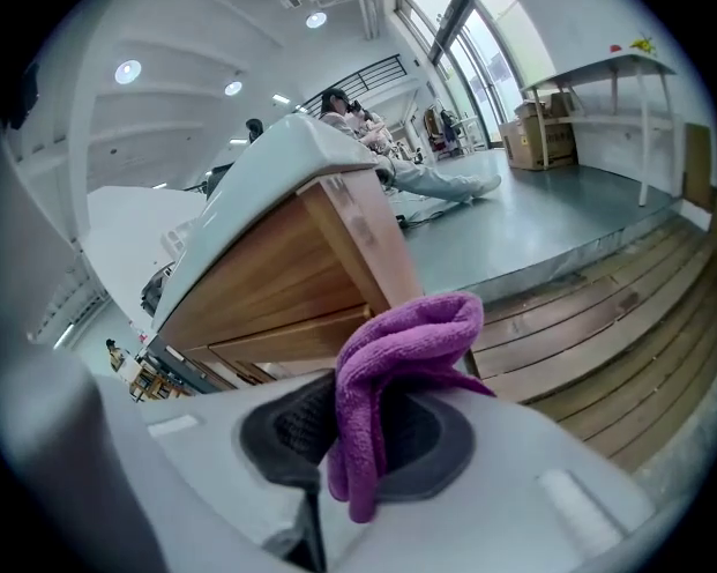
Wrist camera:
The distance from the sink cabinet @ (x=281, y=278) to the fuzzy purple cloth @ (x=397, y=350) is 3.0 in.
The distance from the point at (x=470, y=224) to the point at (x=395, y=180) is 21.1 in.
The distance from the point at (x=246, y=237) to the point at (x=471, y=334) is 4.9 in.
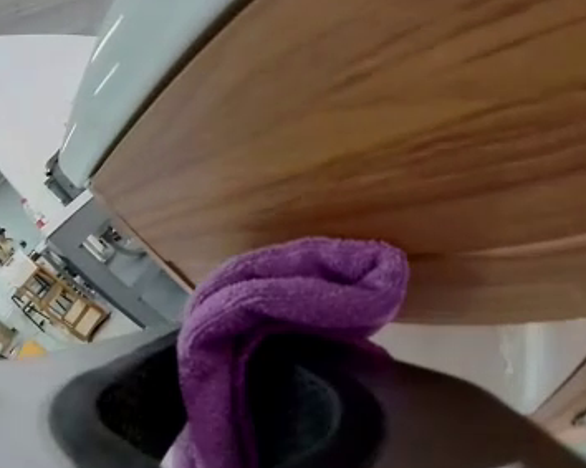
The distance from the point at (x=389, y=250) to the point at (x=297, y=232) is 1.2 in.
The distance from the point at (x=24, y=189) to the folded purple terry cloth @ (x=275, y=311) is 119.5 in.
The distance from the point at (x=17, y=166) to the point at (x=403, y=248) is 125.4 in.
